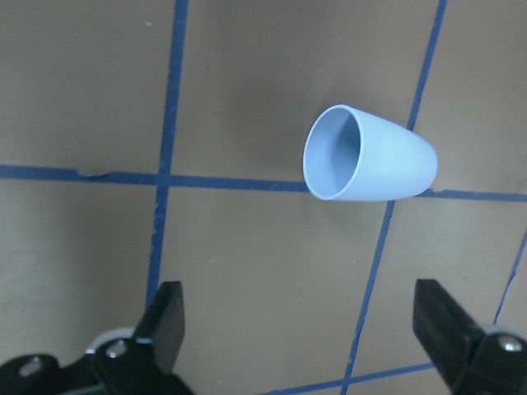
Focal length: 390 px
> How far away from the fingertips is the cup seen at (371,154)? In millimetres, please. Answer in a sentence.
Right now, the cup seen at (371,154) is 162 millimeters from the gripper tips.
